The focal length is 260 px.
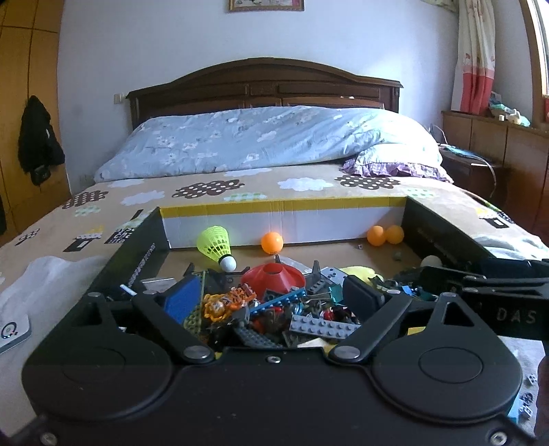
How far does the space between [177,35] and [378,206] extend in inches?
77.57

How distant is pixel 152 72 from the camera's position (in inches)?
64.12

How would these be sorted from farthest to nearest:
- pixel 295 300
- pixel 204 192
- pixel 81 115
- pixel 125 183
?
1. pixel 81 115
2. pixel 125 183
3. pixel 204 192
4. pixel 295 300

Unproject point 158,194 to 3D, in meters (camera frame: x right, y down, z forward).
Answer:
(-0.439, -0.082, 0.910)

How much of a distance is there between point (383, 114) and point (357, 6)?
1.120m

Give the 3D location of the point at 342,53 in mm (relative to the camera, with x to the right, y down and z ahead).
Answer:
(523, -1239, 1609)

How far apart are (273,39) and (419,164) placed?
1384 mm

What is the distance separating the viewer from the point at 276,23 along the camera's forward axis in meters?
1.518

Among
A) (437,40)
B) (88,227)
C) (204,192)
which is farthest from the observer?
(437,40)

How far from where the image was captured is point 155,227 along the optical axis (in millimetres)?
425

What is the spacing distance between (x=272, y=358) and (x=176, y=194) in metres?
0.895

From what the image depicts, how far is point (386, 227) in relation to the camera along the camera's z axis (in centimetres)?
49.5

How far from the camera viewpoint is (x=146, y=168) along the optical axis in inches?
45.50

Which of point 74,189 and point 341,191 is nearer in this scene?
point 341,191

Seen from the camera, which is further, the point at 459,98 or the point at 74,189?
the point at 74,189

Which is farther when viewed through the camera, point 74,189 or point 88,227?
point 74,189

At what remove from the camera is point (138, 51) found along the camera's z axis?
1544 millimetres

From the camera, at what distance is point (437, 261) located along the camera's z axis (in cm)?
34.9

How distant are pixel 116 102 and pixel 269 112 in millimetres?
1346

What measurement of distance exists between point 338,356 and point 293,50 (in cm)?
200.5

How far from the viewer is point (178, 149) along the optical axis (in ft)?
4.144

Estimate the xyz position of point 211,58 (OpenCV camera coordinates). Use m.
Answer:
(-0.461, -1.181, 1.618)

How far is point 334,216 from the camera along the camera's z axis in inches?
19.07
